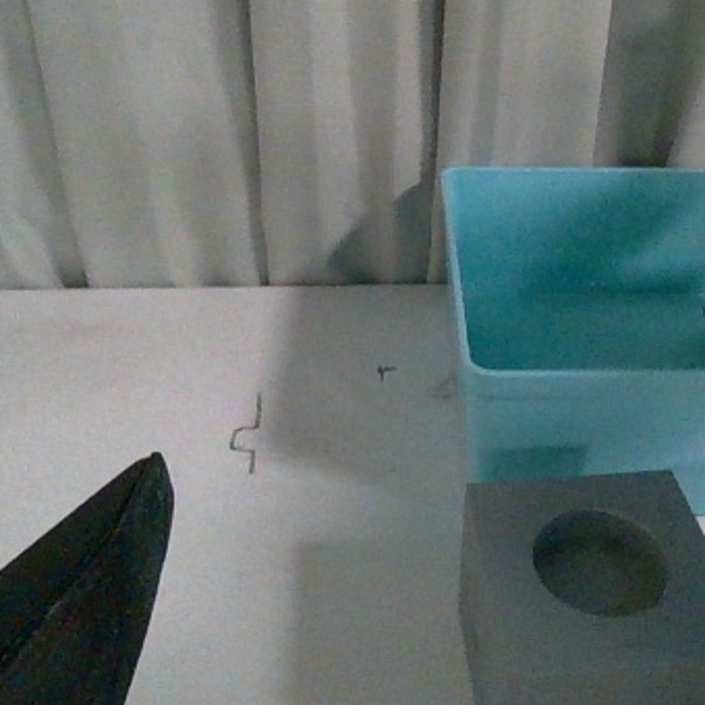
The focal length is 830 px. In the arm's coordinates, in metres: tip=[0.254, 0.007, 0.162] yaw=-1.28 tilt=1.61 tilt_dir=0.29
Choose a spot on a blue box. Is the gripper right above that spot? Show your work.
Blue box: pixel (583, 392)
Going straight down, the gripper lands: below the image
Error right in the image ≈ 0.074 m
Error up in the image ≈ 0.232 m
Image right, in the arm's axes = (cos(yaw), sin(yaw)) = (cos(-1.28), sin(-1.28)) = (0.287, -0.958)
Image up, in the arm's axes = (-sin(yaw), cos(yaw)) = (0.958, 0.287)
Move = error right × image right + error up × image up = 0.074 × (0.287, -0.958) + 0.232 × (0.958, 0.287) = (0.243, -0.004) m
Target = tip + move = (0.254, 0.007) + (0.243, -0.004) = (0.497, 0.003) m
Length of the move = √(0.243² + (-0.004)²) = 0.243 m
Lined up (within 0.02 m)? 0.243 ≥ 0.02, so no
